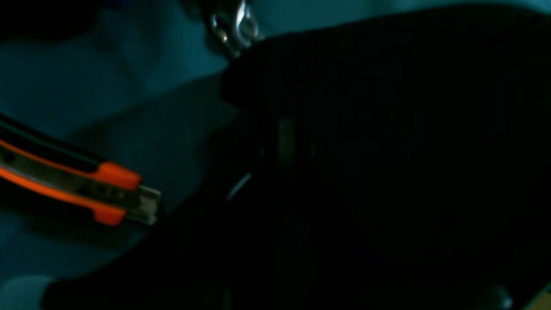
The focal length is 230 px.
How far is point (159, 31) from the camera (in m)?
0.13
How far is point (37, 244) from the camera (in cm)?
12.4
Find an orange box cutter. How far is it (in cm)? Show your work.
Position in the image: (56, 169)
Endpoints: (62, 200), (85, 150)
Apparent span = sqrt((85 - 62)**2 + (200 - 150)**2) = 55 px
True span ~ 2.7 cm
Distance = focal length * true span / apparent span = 230 * 2.7 / 55 = 11.3 cm
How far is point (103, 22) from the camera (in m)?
0.12
